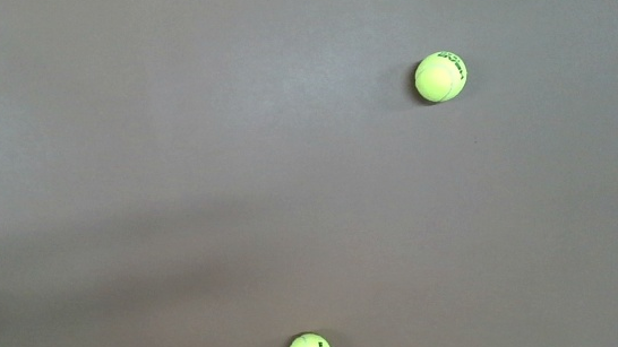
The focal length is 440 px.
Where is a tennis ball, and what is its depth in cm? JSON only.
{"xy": [440, 76], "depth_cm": 58.6}
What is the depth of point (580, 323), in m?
0.711
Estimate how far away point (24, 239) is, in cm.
67.8
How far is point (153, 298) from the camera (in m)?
0.698
